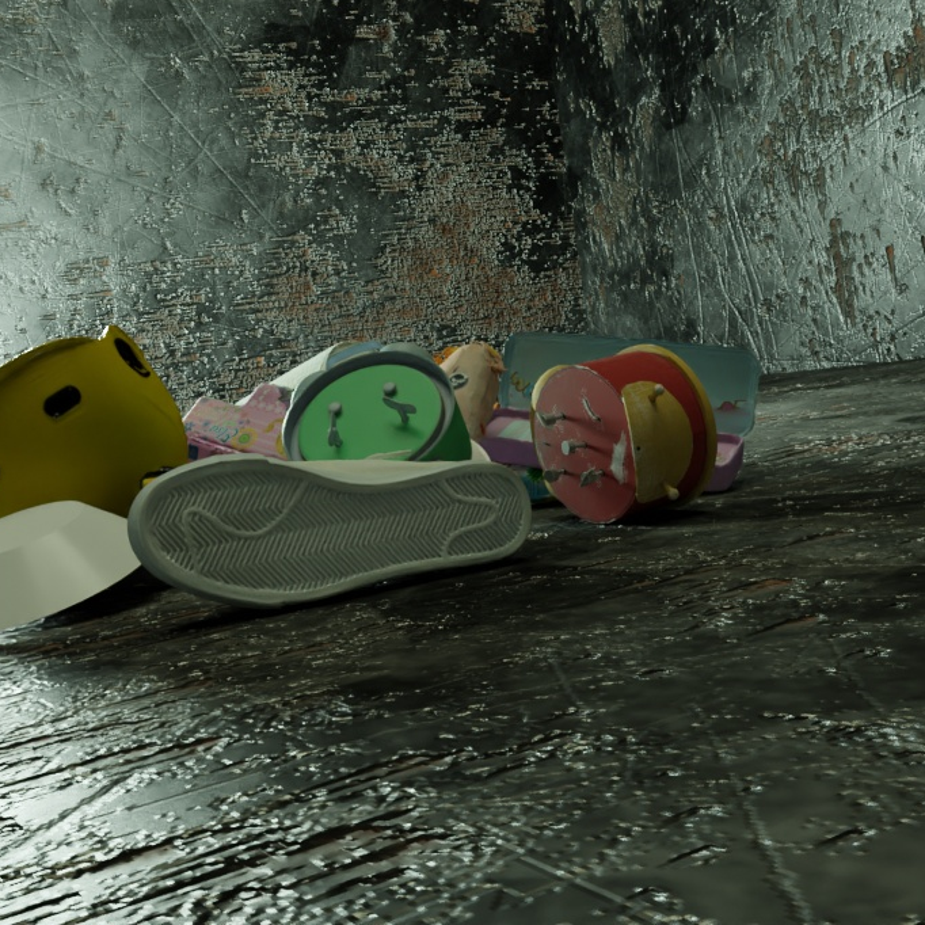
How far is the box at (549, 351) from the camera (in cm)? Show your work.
Endpoints: (498, 396), (755, 421)
Physical span ≈ 21.0 cm
Span in pixels = √((755 - 498)² + (421 - 396)²) = 258 px
Focal length ≈ 1240 px
Depth = focal length · physical span / span in pixels = 1240 · 21.0 / 258 = 100.9 cm
